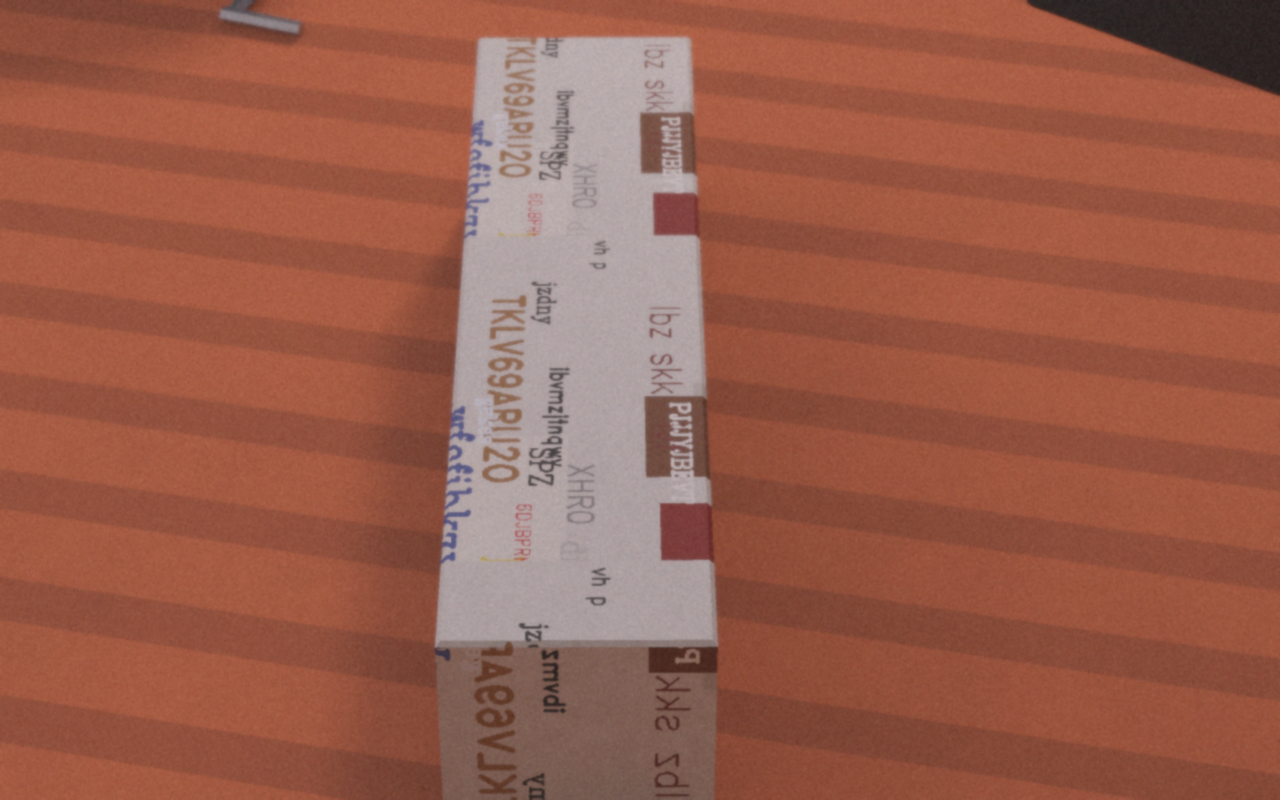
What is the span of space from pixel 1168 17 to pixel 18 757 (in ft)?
0.78

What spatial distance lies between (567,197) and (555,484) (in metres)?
0.09

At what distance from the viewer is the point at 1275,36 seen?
0.51m

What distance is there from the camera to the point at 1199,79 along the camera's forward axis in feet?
2.23

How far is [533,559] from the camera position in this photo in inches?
18.99

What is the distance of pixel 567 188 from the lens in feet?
1.88

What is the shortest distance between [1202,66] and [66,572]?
0.737 feet

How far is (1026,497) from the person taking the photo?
1.823 feet

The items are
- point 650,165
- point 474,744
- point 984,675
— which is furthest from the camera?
point 650,165

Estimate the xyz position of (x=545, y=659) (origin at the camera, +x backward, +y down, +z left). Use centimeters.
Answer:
(-46.8, 4.1, 1.5)

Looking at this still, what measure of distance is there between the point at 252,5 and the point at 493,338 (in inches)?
8.08

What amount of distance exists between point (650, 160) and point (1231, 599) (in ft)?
0.47

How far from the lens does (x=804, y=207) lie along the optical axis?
0.64m

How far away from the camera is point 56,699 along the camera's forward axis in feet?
1.67

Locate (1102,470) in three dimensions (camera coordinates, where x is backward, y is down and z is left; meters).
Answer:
(-0.562, 0.014, -0.089)

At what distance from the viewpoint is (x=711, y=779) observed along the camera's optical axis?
1.587ft

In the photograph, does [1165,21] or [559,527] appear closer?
[559,527]

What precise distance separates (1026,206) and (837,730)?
173 mm

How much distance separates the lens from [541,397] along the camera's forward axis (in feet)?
1.70

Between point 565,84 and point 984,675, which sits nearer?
point 984,675

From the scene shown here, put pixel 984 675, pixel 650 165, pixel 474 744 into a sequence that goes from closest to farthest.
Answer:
pixel 474 744 < pixel 984 675 < pixel 650 165

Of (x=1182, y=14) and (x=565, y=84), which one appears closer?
(x=1182, y=14)

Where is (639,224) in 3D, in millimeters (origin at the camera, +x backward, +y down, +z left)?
(-563, -34, 0)
